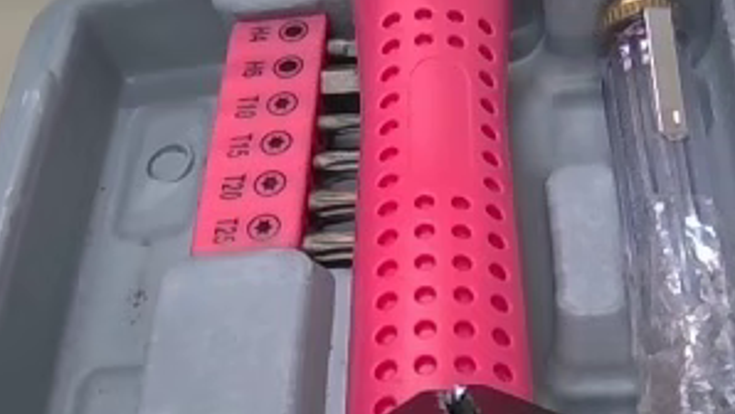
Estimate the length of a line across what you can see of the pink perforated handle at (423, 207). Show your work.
Real size ≈ 2.1 cm
Opposite edges: (358, 207), (514, 207)
Size in the image = 514 − 358 = 156 px
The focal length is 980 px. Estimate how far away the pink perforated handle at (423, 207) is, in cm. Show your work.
Depth = focal length × real size / size in the image = 980 × 2.1 / 156 = 13.2 cm
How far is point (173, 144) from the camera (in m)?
0.164
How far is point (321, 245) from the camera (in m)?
0.142
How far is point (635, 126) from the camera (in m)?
0.143
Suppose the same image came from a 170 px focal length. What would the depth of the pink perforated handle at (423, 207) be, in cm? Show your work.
Depth = focal length × real size / size in the image = 170 × 2.1 / 156 = 2.3 cm
